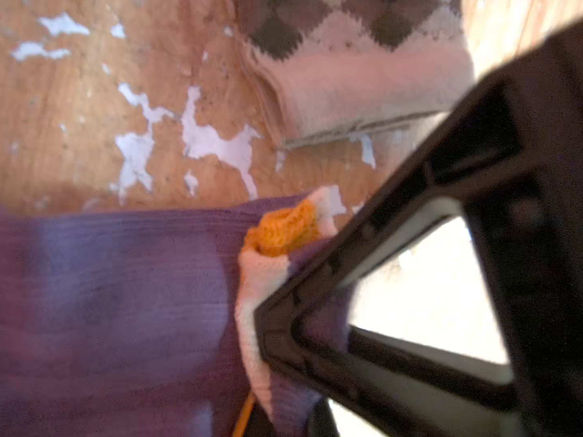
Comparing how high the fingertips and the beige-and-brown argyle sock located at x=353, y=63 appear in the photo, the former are lower.
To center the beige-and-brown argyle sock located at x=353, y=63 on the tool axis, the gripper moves 0.023 m right and 0.094 m up.
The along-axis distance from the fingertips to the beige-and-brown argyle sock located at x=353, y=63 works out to 0.042 m.
